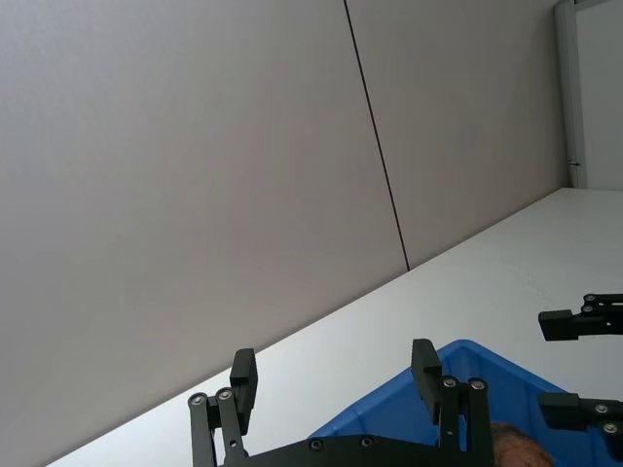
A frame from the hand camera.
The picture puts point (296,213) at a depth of fifty-four centimetres.
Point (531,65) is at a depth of sixty-nine centimetres.
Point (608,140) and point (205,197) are sixty-eight centimetres apart.
